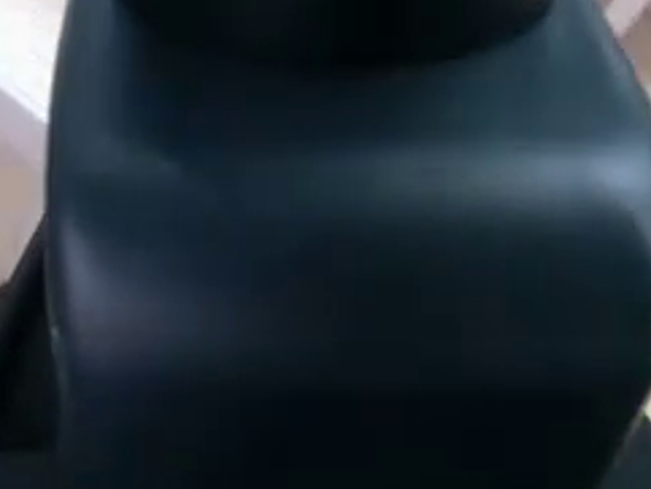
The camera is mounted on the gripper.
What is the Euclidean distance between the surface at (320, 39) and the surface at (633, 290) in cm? Approx. 2.4 centimeters.
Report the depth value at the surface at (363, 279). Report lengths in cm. Approx. 5.3 centimeters.
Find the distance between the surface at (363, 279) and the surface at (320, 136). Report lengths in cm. Approx. 0.9 centimeters.
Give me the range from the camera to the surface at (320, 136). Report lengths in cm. Approx. 5.3 centimeters.
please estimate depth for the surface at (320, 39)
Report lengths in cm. Approx. 5.4 centimeters.
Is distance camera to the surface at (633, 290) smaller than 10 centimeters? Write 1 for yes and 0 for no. 1
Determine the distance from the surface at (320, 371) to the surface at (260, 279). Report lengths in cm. Approx. 0.7 centimeters.
